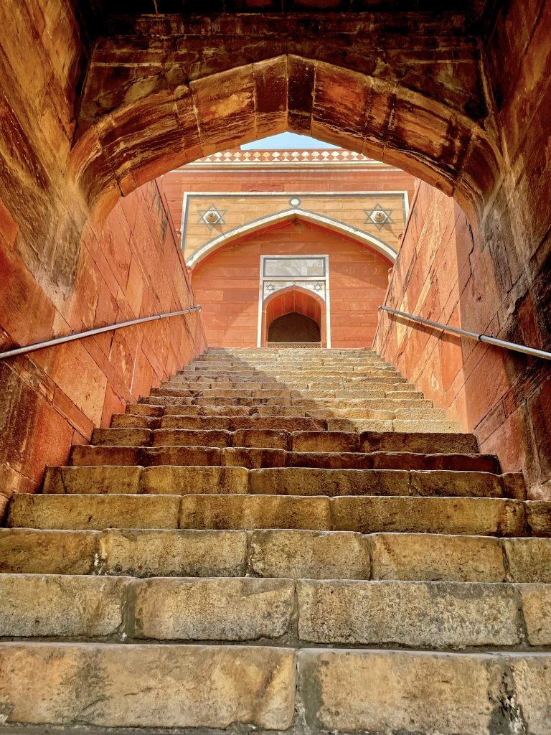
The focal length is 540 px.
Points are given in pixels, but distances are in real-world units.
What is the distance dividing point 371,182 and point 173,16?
28.2 ft

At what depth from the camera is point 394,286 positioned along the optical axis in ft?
21.2

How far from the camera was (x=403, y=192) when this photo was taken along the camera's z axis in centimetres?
1141

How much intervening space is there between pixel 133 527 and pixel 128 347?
2.18 m

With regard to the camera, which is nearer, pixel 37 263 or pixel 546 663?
pixel 546 663

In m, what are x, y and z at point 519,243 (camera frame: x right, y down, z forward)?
(1.31, -0.66, 2.90)

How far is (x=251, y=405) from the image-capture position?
14.0 feet

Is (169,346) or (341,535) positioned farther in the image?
(169,346)

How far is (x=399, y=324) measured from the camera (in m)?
5.88

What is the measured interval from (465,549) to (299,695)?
2.86 ft

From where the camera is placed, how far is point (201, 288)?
11.1 metres

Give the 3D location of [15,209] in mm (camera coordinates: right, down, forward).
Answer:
(-1231, -749, 2564)

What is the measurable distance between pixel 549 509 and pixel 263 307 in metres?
8.98

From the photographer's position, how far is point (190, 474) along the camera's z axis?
104 inches

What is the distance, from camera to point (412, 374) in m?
5.21

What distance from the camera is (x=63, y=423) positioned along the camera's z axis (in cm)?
296

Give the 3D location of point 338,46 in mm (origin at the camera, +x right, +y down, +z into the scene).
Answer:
(418, -2115, 3570)

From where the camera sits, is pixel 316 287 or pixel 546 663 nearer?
pixel 546 663

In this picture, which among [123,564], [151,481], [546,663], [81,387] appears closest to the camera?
[546,663]

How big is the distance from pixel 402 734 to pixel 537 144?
8.83 feet

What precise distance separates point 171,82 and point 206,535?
288 cm

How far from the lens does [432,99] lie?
11.2 ft

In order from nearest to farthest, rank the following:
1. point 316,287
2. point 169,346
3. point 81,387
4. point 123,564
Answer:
point 123,564
point 81,387
point 169,346
point 316,287
